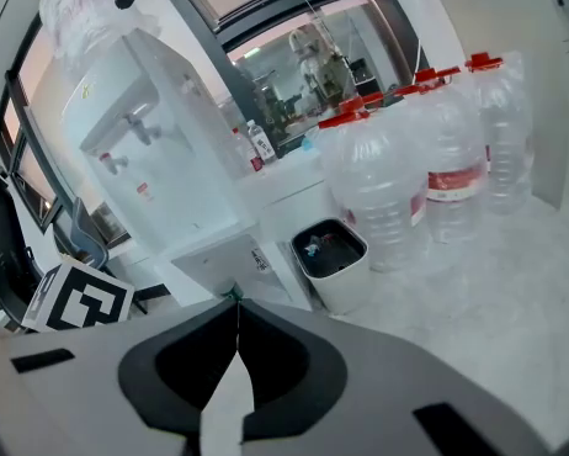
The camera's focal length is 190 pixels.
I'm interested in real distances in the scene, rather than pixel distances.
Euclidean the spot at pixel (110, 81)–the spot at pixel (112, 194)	9.6 in
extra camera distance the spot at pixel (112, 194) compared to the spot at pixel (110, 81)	4.8 in
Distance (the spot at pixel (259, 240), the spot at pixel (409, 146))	17.1 in
